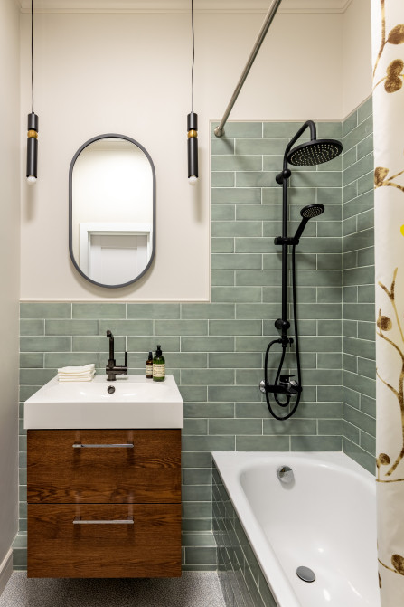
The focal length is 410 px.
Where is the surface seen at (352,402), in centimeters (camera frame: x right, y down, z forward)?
(75, 49, 204)

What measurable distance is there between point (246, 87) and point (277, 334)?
4.30ft

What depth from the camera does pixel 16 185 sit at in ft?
6.69

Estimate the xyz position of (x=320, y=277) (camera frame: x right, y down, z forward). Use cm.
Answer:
(62, -14, 212)

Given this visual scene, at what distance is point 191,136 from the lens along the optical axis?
6.52ft

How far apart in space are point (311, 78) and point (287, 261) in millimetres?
978

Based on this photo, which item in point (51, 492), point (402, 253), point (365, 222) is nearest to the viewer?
point (402, 253)

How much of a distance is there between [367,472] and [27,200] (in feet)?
6.97

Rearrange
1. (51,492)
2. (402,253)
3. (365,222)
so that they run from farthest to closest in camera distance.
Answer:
(365,222), (51,492), (402,253)

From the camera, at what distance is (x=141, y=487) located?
1571 mm

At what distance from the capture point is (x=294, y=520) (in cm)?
197

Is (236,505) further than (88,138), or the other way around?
(88,138)

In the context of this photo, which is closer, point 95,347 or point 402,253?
point 402,253

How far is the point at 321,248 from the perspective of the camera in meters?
2.12

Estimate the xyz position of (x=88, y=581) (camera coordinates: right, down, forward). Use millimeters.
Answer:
(-532, 1295, 1918)

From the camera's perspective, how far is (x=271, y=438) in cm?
213

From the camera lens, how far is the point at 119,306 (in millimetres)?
2101

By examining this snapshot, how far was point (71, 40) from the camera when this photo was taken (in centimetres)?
208

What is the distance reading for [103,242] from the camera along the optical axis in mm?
2096

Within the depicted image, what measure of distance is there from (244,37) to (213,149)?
24.3 inches

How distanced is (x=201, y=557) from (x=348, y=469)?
33.6 inches

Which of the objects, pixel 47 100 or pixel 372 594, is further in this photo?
pixel 47 100

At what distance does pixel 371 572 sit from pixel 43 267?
2010 mm
